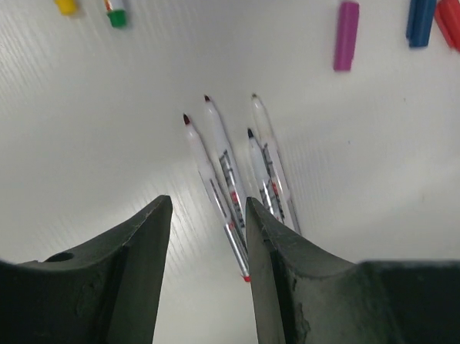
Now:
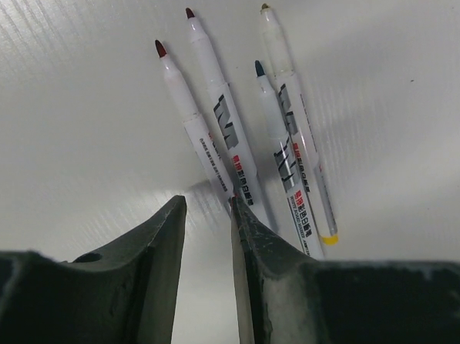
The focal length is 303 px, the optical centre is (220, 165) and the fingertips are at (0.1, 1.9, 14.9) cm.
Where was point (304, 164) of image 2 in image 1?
[280, 198]
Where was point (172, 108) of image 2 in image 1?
[190, 158]
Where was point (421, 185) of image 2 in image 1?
[361, 213]
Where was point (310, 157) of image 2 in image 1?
[284, 193]
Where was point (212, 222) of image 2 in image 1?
[213, 241]
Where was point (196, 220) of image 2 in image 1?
[199, 236]
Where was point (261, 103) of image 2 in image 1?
[251, 155]
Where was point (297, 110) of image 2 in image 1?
[275, 160]
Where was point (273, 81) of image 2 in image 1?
[259, 142]
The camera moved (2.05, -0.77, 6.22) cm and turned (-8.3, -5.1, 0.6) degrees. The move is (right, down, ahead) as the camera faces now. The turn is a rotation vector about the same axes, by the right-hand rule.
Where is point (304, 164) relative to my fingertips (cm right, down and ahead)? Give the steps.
Same point in image 1: (280, 198)
Lens distortion: small
Corrected for the turn = (280, 198) rotated by (8.3, 5.1, -0.6) degrees = (308, 153)
Disparity in y = 153 - 164 = -11 px
Pixels from centre = 153 - 165 = -12 px
Depth = (focal length * move down - pixels from centre * move ahead) / disparity = (303 * (-0.77) - (-12) * 6.22) / (-11) = (-233.31 - (-74.64)) / (-11) = -158.67 / (-11) = 14.4 cm
Right of the camera = (x - centre x) * depth / focal length = (304 - 220) * 14.4 / 303 = 4.0 cm
Down from the camera = (y - centre y) * depth / focal length = (164 - 165) * 14.4 / 303 = 0.0 cm
Offset = (right, down, depth) - fingertips = (4.0, 0.0, 14.4) - (0.1, 1.9, 14.9) = (3.9, -1.9, -0.5) cm
Between the fingers? maybe
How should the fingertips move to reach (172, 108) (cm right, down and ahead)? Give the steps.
Same point in image 1: (190, 158)
Lens distortion: small
Corrected for the turn = (190, 158) rotated by (8.3, 5.1, -0.6) degrees = (217, 114)
Disparity in x = 217 - 172 = 45 px
Pixels from centre = 217 - 220 = -3 px
Depth = (focal length * move right - pixels from centre * move ahead) / disparity = (303 * 2.05 - (-3) * 6.22) / 45 = (621.15 - (-18.66)) / 45 = 639.81 / 45 = 14.2 cm
Right of the camera = (x - centre x) * depth / focal length = (172 - 220) * 14.2 / 303 = -2.2 cm
Down from the camera = (y - centre y) * depth / focal length = (108 - 165) * 14.2 / 303 = -2.7 cm
Offset = (right, down, depth) - fingertips = (-2.2, -2.7, 14.2) - (0.1, 1.9, 14.9) = (-2.3, -4.6, -0.7) cm
Between the fingers? no
